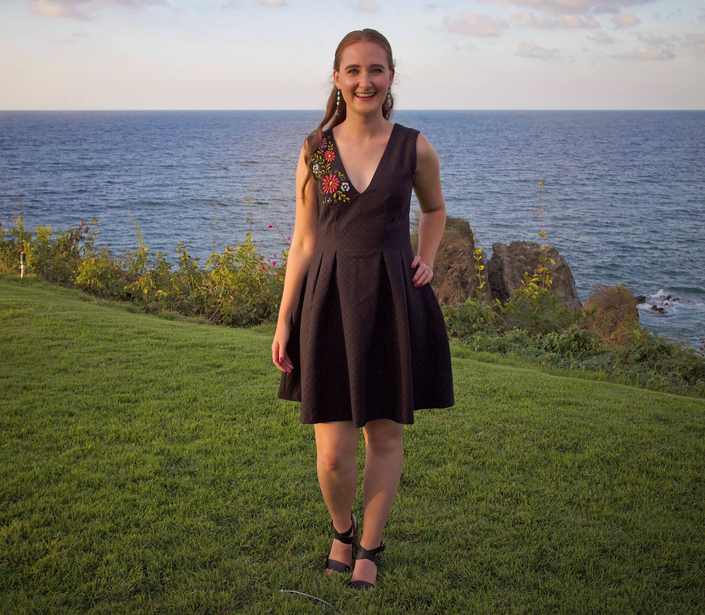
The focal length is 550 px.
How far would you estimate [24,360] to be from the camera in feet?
15.1

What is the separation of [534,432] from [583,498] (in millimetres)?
787

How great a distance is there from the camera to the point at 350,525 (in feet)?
8.07

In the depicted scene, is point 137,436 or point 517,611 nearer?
point 517,611

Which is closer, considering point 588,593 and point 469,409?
point 588,593

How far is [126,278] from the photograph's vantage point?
26.5 feet

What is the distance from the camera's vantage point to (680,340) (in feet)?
38.6

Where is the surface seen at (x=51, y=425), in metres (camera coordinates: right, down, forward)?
(-1.92, 0.75, 3.54)

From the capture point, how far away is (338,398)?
219 centimetres

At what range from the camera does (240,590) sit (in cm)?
226

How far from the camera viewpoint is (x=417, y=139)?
2193mm

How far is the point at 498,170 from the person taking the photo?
139 ft

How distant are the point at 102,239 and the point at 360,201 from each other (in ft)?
67.6

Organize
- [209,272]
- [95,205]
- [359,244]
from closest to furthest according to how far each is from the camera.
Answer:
[359,244] < [209,272] < [95,205]

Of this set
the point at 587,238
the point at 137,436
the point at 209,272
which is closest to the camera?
the point at 137,436

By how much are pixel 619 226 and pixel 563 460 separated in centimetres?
2469

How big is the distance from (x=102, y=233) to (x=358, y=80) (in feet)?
71.3

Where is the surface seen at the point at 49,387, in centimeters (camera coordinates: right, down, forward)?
(-225, 60, 411)

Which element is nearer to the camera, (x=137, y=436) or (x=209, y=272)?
(x=137, y=436)

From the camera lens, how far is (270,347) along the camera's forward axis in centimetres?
538

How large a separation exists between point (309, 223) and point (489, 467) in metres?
1.90

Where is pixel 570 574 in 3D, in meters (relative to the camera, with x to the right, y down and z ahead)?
(0.93, 1.14, 2.37)

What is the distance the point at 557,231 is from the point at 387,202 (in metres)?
23.2
